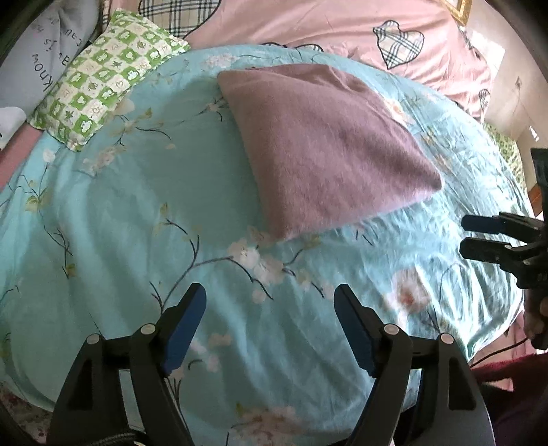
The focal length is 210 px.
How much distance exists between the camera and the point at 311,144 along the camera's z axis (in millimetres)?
180

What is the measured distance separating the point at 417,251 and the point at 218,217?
204 mm

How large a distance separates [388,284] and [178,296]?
17.7 cm

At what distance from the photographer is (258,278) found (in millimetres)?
163

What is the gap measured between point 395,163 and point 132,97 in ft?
1.416

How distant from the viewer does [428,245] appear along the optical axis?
0.190 m

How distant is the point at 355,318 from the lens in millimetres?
85

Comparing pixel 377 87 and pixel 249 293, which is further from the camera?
pixel 377 87

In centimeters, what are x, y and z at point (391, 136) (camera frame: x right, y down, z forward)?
(13.5, -10.6, 19.2)

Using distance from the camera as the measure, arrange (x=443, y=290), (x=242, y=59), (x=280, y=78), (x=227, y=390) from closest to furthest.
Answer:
(x=227, y=390), (x=443, y=290), (x=280, y=78), (x=242, y=59)

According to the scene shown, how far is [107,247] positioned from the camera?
0.512ft

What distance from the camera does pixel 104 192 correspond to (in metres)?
0.187

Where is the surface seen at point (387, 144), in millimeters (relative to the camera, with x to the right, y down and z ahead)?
(124, -91, 186)

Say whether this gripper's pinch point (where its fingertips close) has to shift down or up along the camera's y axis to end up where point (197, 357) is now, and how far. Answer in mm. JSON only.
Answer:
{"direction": "down", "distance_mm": 55}

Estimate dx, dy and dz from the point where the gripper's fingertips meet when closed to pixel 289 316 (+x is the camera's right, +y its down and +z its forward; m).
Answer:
(0.015, 0.029, 0.019)

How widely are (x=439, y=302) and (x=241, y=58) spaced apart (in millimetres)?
525

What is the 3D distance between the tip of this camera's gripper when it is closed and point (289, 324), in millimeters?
40

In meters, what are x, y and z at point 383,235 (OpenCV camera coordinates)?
(0.112, 0.005, 0.191)

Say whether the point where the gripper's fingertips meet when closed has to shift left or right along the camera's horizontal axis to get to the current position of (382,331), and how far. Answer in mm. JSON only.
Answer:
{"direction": "right", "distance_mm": 46}

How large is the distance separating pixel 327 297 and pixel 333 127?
0.159 m

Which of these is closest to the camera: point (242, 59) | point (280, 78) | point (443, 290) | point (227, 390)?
point (227, 390)

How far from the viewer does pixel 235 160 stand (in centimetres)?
22.3

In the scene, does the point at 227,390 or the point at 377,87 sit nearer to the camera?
the point at 227,390

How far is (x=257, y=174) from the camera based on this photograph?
0.180 metres

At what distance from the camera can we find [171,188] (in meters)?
0.198

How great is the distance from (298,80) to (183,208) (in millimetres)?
212
